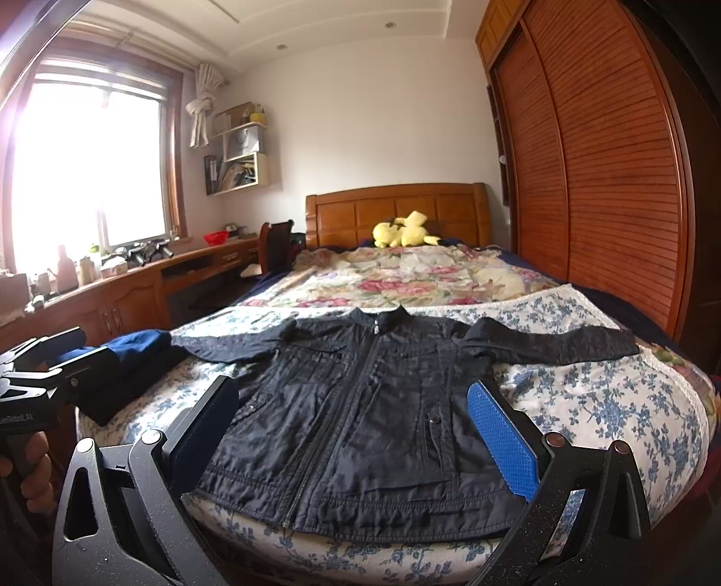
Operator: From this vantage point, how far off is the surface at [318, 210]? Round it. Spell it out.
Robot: seven feet
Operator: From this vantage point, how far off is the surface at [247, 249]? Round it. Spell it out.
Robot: seven feet
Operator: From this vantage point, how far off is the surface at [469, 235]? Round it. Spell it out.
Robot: six feet
